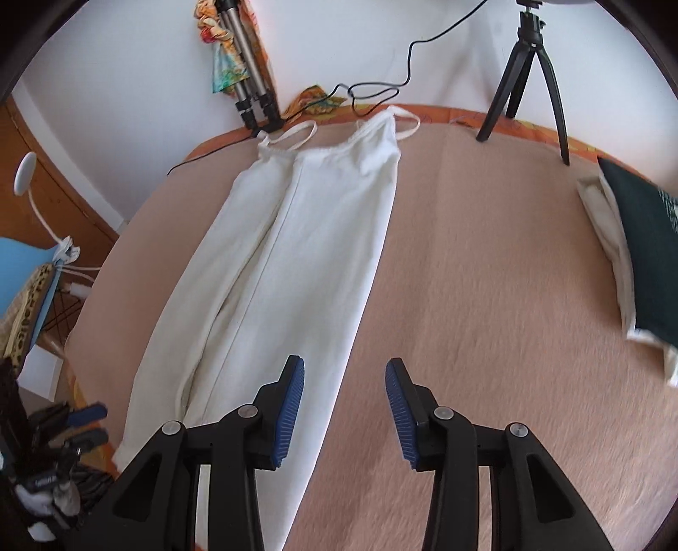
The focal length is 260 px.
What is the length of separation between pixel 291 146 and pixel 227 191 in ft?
0.380

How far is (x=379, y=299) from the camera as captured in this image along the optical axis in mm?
182

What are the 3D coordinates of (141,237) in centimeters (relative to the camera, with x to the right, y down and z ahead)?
(-35.0, -9.9, 35.0)

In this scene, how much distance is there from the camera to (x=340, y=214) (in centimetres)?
22.7

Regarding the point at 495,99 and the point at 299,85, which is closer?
the point at 495,99

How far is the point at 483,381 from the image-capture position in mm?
139

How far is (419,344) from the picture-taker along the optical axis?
161 millimetres

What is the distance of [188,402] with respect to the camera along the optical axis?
174mm

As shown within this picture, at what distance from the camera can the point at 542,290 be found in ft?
0.506

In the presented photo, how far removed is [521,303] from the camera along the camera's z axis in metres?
0.155

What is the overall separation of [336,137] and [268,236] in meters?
0.196

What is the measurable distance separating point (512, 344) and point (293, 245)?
0.617 feet

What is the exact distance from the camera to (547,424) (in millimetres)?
111

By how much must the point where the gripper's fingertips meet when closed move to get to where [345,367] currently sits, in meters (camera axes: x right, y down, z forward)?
(0.001, 0.010, 0.032)

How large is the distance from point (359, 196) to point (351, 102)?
0.292 metres

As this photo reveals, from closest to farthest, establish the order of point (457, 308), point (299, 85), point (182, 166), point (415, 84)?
point (457, 308) → point (415, 84) → point (299, 85) → point (182, 166)

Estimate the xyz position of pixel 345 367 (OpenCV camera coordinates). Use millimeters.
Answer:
(2, 47, 162)

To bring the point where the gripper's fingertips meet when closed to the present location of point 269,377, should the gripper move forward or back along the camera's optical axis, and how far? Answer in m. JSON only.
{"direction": "forward", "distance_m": 0.040}

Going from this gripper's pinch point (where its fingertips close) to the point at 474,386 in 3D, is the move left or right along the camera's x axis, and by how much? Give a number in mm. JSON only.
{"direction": "right", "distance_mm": 81}

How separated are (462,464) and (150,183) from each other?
1.193 m

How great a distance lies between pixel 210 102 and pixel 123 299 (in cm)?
47.2

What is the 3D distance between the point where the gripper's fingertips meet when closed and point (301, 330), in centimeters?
5.9

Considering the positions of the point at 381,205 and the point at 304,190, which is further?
the point at 304,190

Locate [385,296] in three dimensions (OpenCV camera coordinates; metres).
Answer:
(0.031, 0.002, 0.182)

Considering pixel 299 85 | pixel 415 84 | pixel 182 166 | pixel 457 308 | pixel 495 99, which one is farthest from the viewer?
pixel 182 166

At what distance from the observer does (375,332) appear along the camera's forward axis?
0.563 feet

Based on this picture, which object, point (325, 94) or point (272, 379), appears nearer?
point (272, 379)
